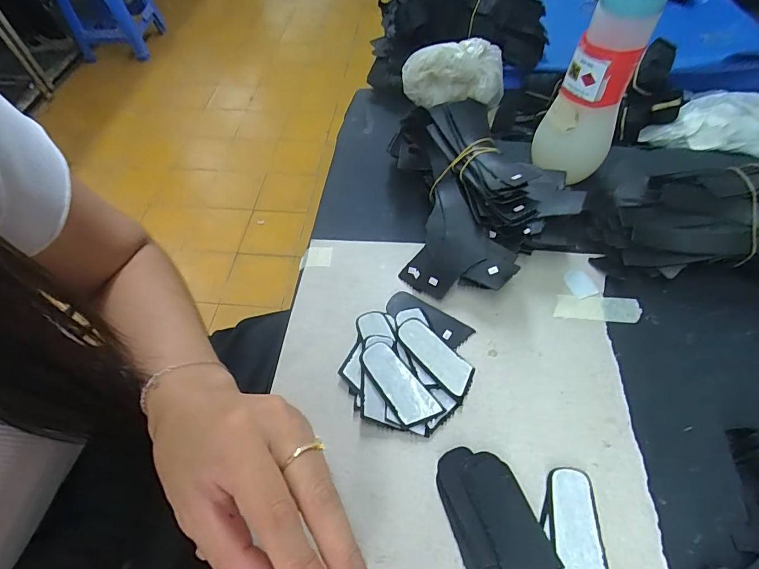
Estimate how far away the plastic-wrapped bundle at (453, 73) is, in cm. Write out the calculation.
Endpoints: (401, 73), (502, 73)
Actual size: about 11.7 cm
Size in the image = 502 - 401 = 101 px
Focal length: about 400 px
Depth = focal length * actual size / size in the image = 400 * 11.7 / 101 = 46.3 cm
